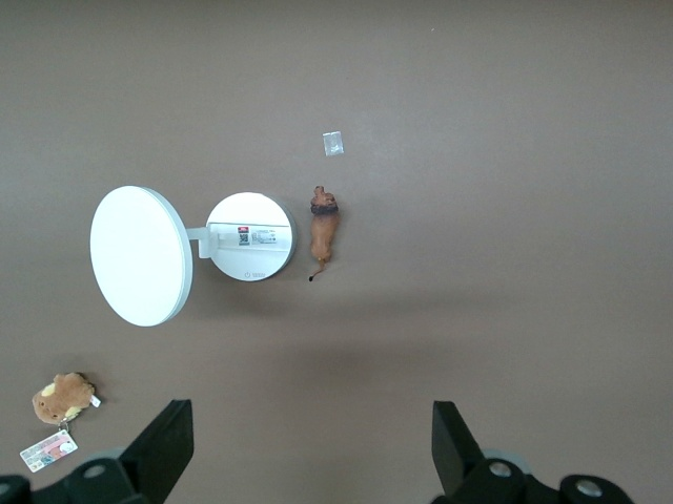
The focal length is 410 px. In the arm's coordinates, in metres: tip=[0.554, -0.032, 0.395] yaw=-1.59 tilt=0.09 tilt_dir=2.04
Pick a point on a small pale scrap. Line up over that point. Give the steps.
Small pale scrap: pixel (332, 139)
Spot straight below the gripper: (355, 263)
Offset right in the picture ≈ -0.028 m
Offset up in the picture ≈ 0.169 m
Picture right, in the arm's axes = (cos(yaw), sin(yaw)) = (cos(-1.59), sin(-1.59)) = (-0.019, -1.000)
Picture up, in the arm's axes = (-sin(yaw), cos(yaw)) = (1.000, -0.019)
Move = offset right × picture right + offset up × picture up = -0.028 × (-0.019, -1.000) + 0.169 × (1.000, -0.019) = (0.170, 0.025) m
Goal = tip + move = (0.554, -0.032) + (0.170, 0.025) = (0.724, -0.007) m
Length of the move = √(0.170² + 0.025²) = 0.172 m
Lined up already (within 0.02 m)? 0.172 ≥ 0.02, so no
